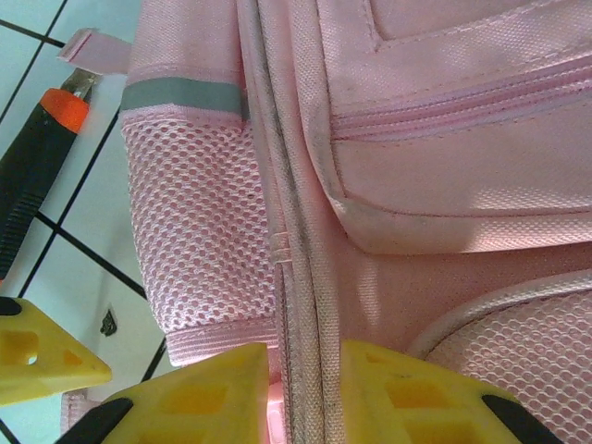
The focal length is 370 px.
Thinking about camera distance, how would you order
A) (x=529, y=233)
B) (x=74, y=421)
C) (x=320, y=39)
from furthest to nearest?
(x=74, y=421)
(x=320, y=39)
(x=529, y=233)

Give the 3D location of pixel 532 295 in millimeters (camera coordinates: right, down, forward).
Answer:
(58, 17, 89)

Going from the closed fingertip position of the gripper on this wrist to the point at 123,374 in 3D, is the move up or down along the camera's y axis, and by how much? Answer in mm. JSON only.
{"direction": "down", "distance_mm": 35}

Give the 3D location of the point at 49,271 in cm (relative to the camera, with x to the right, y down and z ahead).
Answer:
(-13.7, 2.5, 20.1)

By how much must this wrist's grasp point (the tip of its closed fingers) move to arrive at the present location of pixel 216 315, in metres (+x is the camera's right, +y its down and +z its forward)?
(-0.026, -0.007, 0.018)

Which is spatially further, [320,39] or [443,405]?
[320,39]

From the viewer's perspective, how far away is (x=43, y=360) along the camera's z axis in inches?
4.50

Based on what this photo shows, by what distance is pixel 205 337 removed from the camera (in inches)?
4.37

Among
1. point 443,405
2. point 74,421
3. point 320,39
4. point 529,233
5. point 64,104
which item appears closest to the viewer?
point 443,405

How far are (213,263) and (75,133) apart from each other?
160 millimetres

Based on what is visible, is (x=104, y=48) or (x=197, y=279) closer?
(x=197, y=279)

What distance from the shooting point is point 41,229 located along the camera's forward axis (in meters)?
0.210

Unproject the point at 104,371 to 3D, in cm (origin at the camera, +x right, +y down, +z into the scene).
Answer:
(-6.7, 5.1, 12.6)

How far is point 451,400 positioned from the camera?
2.47 inches

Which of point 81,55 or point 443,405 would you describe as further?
point 81,55

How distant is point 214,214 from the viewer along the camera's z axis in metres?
0.115

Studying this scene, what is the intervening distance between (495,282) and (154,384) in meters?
0.085

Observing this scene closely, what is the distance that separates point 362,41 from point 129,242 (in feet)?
0.477

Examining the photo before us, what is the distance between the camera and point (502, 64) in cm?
9.4

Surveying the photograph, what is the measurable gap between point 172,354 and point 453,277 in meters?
0.088

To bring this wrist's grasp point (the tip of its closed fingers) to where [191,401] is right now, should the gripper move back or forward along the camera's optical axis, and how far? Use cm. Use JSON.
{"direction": "back", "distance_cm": 2.0}

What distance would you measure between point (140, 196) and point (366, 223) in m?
0.076

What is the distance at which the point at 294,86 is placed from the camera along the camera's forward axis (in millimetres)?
110

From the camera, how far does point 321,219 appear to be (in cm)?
9.8

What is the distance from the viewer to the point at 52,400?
182mm

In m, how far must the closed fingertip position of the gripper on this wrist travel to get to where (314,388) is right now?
0.009
